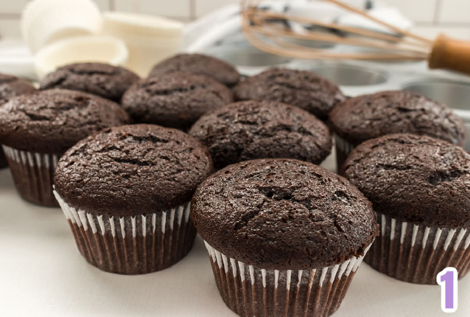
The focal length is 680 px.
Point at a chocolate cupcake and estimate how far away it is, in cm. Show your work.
Location: (131, 196)
Edges: (99, 268), (162, 127)
Size in pixels = √((162 - 99)² + (268 - 127)²) = 154 px
Physical size ≈ 6.7 cm
Distance = focal length × physical size / size in pixels = 680 × 6.7 / 154 = 29.6 cm
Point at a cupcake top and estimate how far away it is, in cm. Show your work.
Location: (282, 215)
Edges: (192, 204), (376, 226)
Size in pixels = √((376 - 192)² + (226 - 204)²) = 185 px
Physical size ≈ 7.3 cm
Distance = focal length × physical size / size in pixels = 680 × 7.3 / 185 = 26.8 cm
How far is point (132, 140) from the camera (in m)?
0.305
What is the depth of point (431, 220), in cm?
27.9
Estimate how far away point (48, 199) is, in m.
0.349
